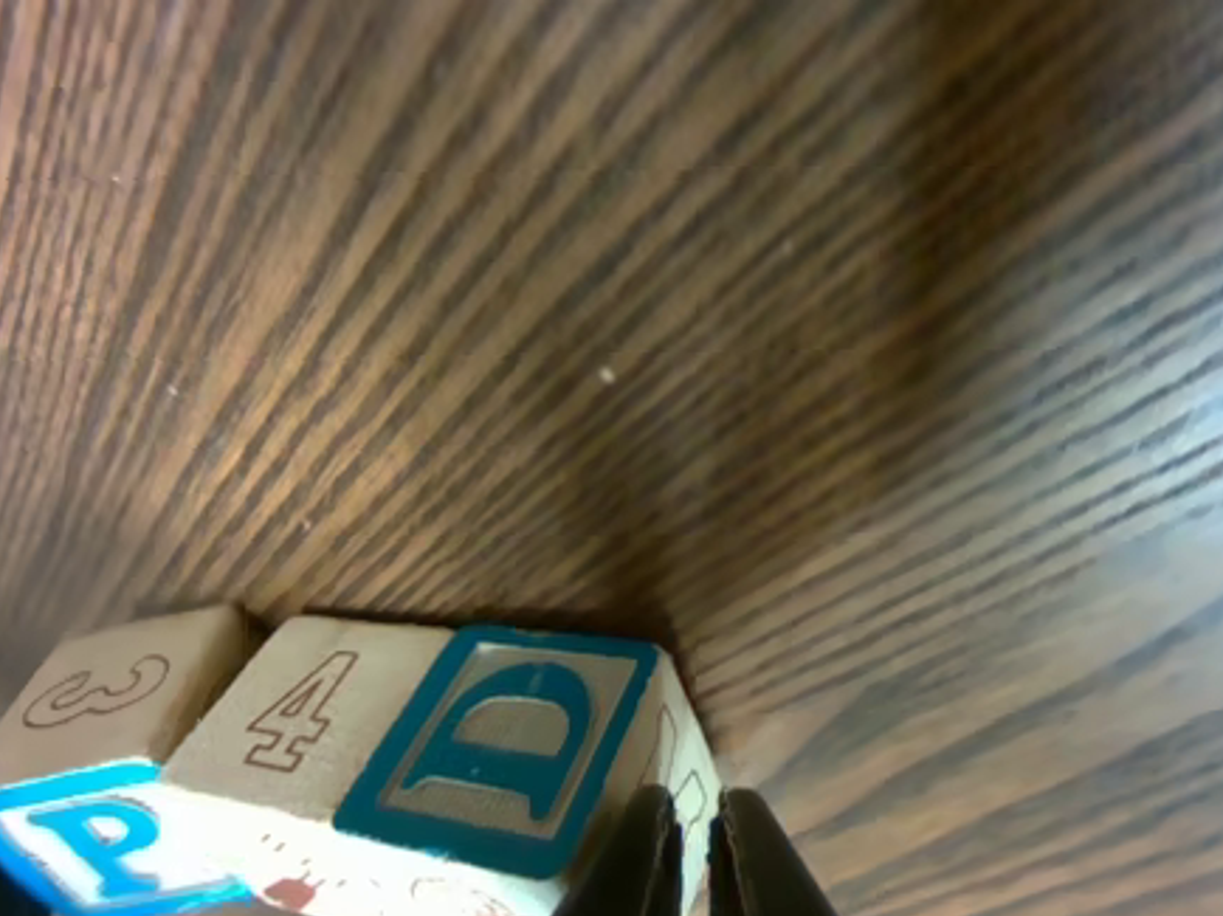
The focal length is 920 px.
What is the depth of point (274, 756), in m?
0.109
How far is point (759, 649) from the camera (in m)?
0.108
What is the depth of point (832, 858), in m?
0.131
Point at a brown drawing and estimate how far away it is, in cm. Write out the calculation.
Position in the image: (80, 694)
Edges: (23, 710), (168, 674)
Size in the image = √((168 − 23)² + (710 − 674)²) = 149 px
Actual size ≈ 2.2 cm
Distance from the camera = focal length × actual size ÷ size in the image = 920 × 2.2 ÷ 149 = 13.6 cm
